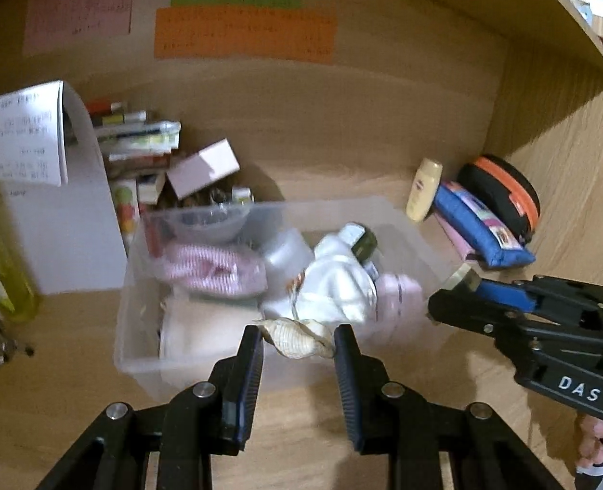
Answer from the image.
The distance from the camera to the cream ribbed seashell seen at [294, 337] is 11.5 cm.
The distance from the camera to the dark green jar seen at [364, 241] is 29.4 cm.
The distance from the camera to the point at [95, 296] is 25.1 cm.
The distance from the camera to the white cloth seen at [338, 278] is 22.8 cm.
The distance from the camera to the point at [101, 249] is 23.7 cm.
